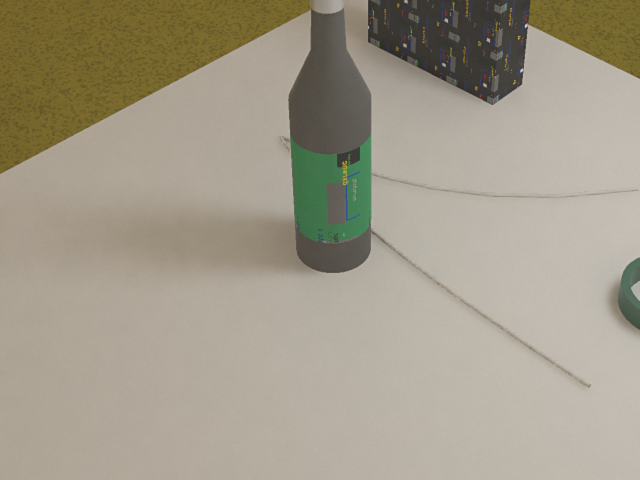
nearer the camera, the bottle at x=331, y=149 or the spot at pixel x=194, y=178 = The bottle at x=331, y=149.
range to the spot at pixel x=365, y=210 = 1.19 m.
farthest of the spot at pixel x=5, y=447 and the spot at pixel x=117, y=43 = The spot at pixel x=117, y=43.
